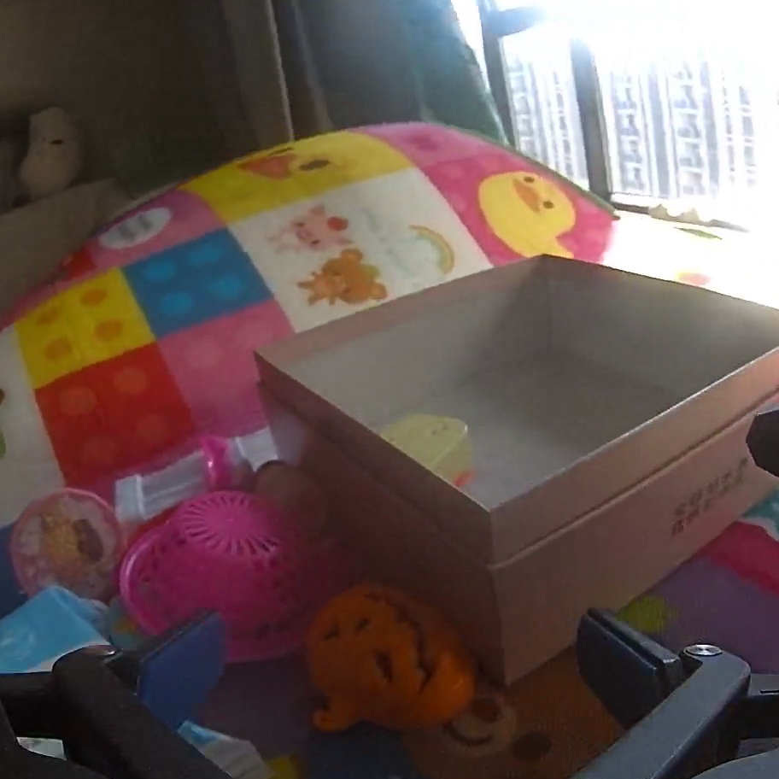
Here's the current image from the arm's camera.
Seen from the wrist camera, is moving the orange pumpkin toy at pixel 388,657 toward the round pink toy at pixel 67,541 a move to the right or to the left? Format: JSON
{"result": "left"}
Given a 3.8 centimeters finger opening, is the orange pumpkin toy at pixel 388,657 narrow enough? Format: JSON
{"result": false}
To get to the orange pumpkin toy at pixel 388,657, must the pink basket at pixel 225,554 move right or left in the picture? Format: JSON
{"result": "right"}
